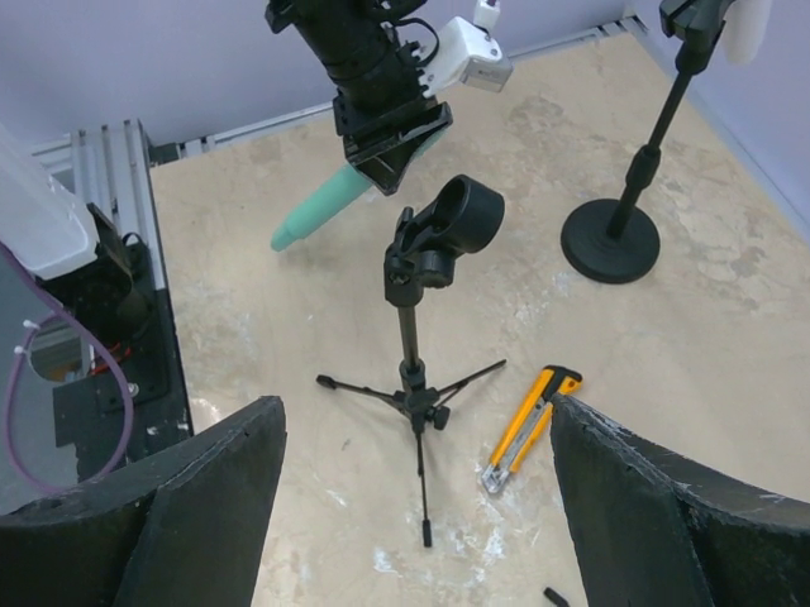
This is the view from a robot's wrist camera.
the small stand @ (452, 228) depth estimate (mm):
225
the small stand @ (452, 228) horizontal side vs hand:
right
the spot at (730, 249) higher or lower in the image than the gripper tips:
higher
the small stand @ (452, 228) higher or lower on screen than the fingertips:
higher
